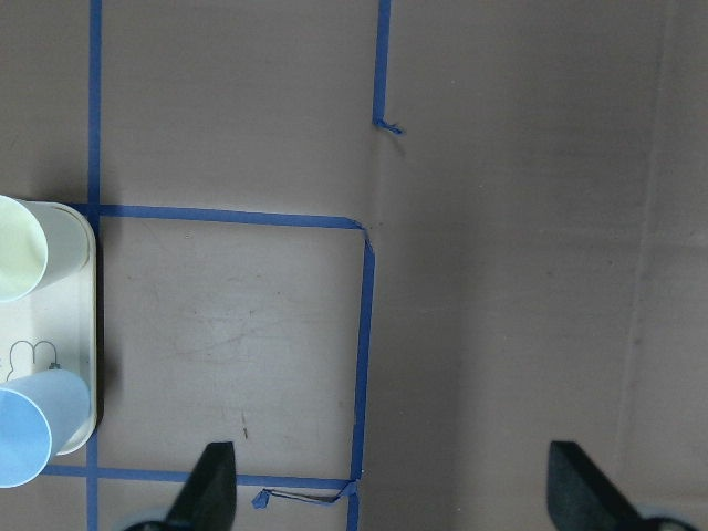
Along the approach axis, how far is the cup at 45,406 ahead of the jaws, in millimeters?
214
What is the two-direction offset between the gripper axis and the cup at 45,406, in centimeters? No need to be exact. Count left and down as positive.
(25, 7)
